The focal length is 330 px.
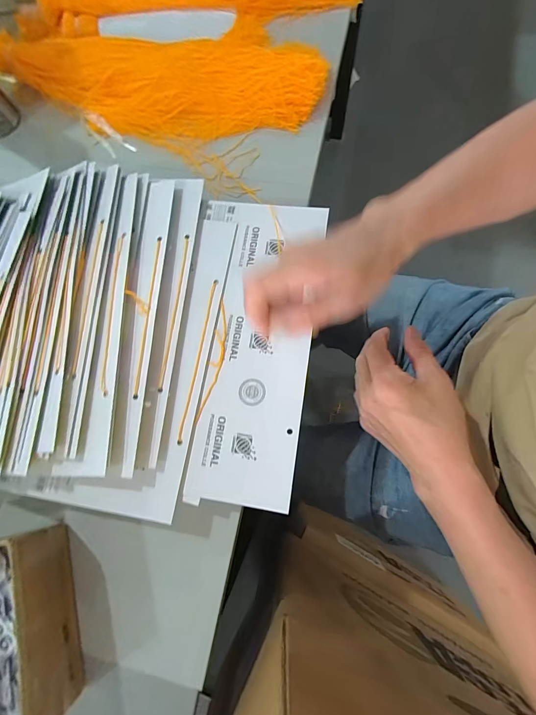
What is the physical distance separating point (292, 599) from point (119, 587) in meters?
0.198

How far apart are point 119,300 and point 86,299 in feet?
0.121

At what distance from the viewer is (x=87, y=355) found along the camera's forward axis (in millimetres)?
343

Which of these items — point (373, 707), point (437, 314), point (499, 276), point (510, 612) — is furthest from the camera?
point (499, 276)

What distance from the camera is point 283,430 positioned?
33.8cm

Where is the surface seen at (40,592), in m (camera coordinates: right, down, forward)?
(-0.209, 0.216, 0.305)

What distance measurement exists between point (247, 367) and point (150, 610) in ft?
0.890

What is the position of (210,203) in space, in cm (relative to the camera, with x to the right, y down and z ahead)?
(-6.8, -18.4, 39.6)

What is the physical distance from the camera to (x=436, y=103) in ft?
4.153

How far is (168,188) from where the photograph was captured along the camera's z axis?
15.59 inches

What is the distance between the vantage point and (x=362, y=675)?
32.9 centimetres

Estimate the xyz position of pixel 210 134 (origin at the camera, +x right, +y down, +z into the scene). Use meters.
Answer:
(-0.081, -0.315, 0.468)

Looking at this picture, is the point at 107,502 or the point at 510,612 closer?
the point at 510,612

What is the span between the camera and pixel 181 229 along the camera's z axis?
38.6 cm

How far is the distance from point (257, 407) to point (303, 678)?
0.761ft

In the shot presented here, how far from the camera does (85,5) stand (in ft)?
1.608

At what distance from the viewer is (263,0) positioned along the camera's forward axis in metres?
0.485

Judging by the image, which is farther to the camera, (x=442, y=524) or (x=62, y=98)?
(x=62, y=98)

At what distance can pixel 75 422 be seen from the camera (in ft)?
1.057

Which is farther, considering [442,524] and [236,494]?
[236,494]

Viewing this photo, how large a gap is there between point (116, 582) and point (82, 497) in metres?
0.106

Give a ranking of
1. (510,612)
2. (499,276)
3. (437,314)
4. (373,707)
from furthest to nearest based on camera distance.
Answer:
1. (499,276)
2. (437,314)
3. (373,707)
4. (510,612)

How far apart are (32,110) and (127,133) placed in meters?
0.164
